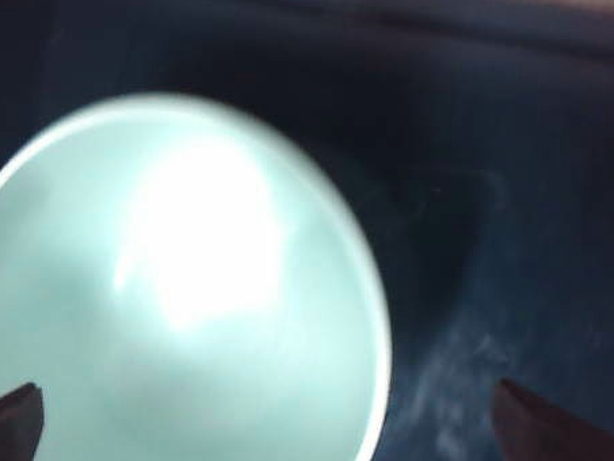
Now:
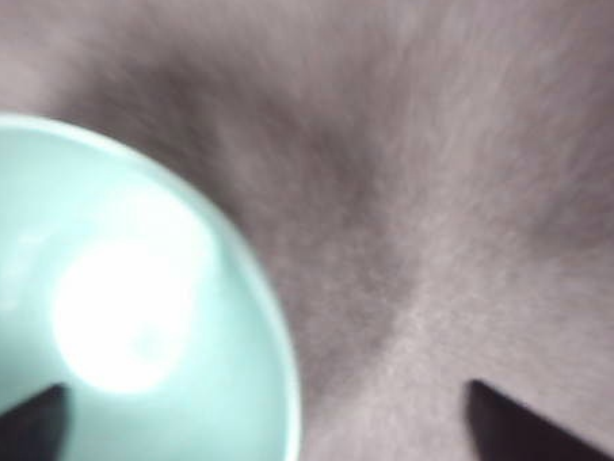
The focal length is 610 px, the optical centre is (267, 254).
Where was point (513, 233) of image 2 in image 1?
out of view
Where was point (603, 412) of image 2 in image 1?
out of view
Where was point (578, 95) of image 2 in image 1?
out of view
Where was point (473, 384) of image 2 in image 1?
on the gripper
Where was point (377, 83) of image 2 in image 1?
out of view
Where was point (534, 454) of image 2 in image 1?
on the gripper
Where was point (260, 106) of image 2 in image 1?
out of view
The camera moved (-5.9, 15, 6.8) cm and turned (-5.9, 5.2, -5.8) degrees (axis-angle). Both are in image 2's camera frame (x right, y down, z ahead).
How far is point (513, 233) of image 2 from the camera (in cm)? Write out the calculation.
Match in image 1: out of view, so can't triangulate
Depth by eye ≈ 16.0 cm
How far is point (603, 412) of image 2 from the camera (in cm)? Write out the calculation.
Match in image 1: out of view, so can't triangulate
Depth by eye ≈ 16.4 cm
